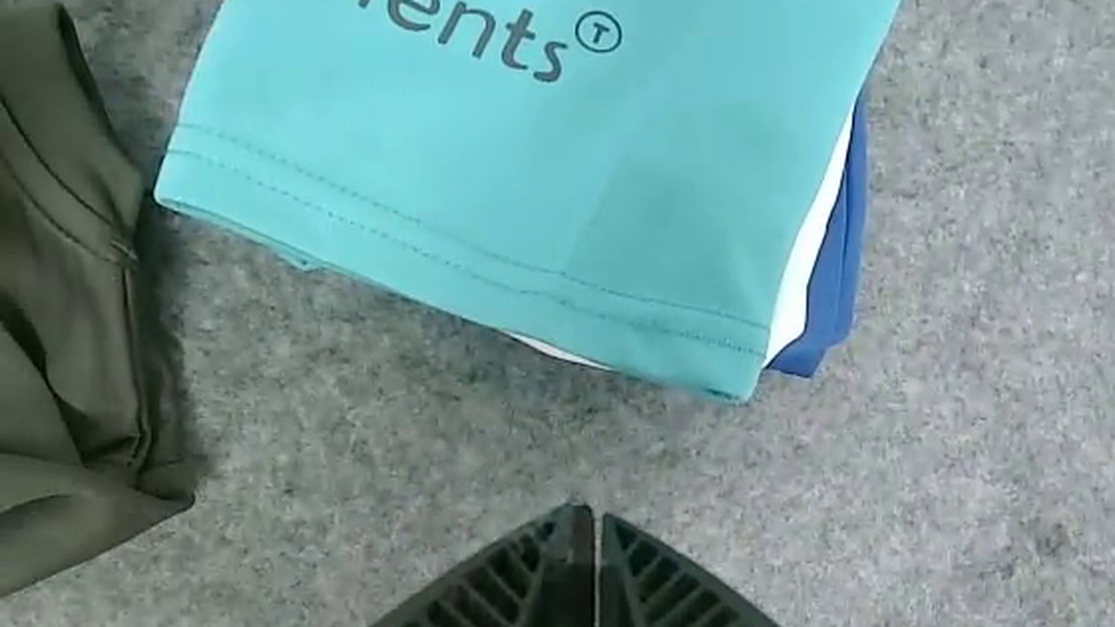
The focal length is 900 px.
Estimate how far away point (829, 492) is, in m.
0.284
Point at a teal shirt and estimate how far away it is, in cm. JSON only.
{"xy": [596, 126], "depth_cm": 21.3}
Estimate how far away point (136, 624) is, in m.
0.229
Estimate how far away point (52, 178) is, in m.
0.211
